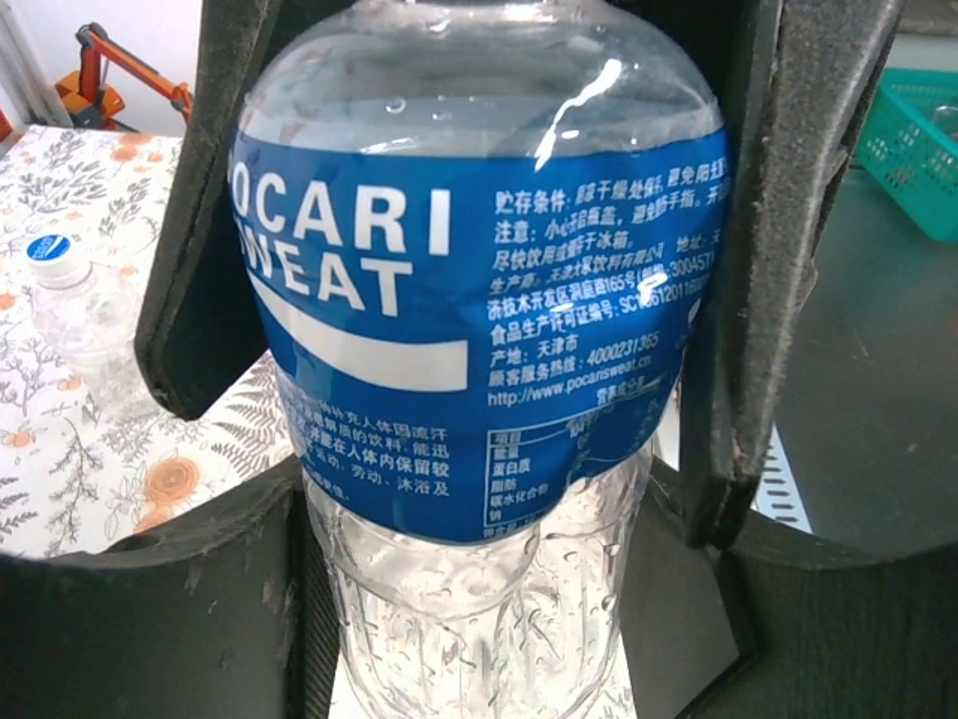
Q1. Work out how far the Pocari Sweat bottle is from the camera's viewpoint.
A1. Approximately 62 mm

